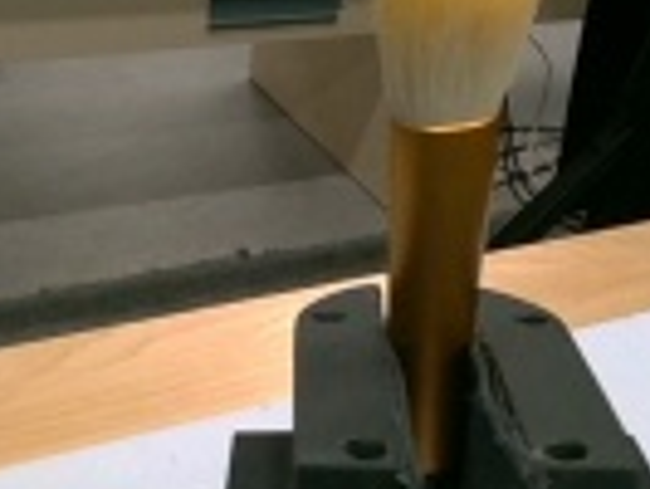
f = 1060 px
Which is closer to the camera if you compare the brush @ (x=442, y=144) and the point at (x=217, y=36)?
The brush @ (x=442, y=144)
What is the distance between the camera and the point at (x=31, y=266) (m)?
1.546 m
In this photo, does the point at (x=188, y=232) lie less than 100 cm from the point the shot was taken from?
No
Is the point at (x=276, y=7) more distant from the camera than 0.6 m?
Yes
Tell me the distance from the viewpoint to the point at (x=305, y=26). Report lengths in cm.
158.7 cm
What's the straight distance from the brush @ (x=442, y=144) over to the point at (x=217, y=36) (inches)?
58.3 in
